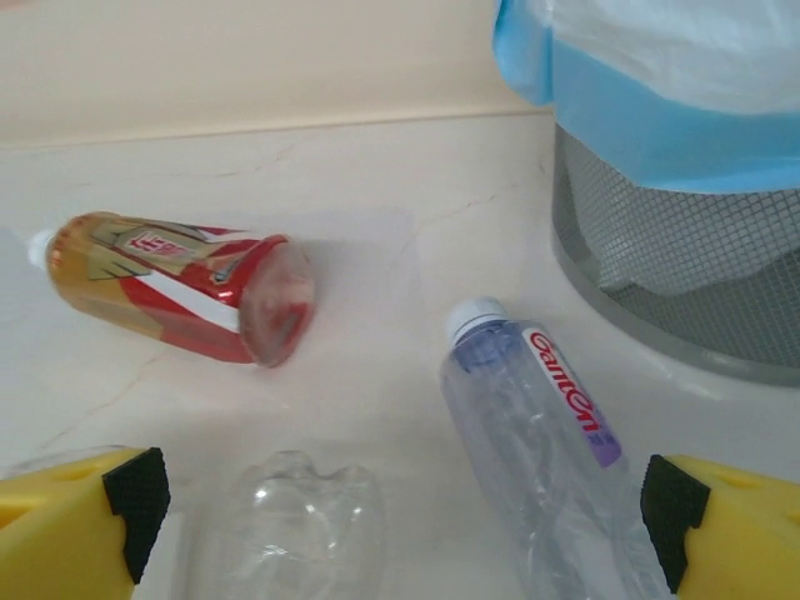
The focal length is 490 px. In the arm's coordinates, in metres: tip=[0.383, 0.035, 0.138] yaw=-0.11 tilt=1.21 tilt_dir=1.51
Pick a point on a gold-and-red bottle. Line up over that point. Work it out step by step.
Gold-and-red bottle: pixel (226, 294)
Spot straight below the gripper: below the image
Error right in the image ≈ -0.091 m
Error up in the image ≈ 0.118 m
Image right, in the arm's axes = (cos(yaw), sin(yaw)) = (cos(-0.11), sin(-0.11)) = (0.994, -0.110)
Image up, in the arm's axes = (-sin(yaw), cos(yaw)) = (0.110, 0.994)
Move = error right × image right + error up × image up = -0.091 × (0.994, -0.110) + 0.118 × (0.110, 0.994) = (-0.077, 0.127) m
Target = tip + move = (0.383, 0.035) + (-0.077, 0.127) = (0.306, 0.162) m
Length of the move = √((-0.077)² + 0.127²) = 0.149 m
Lined up before the move (within 0.02 m)? 0.149 ≥ 0.02, so no
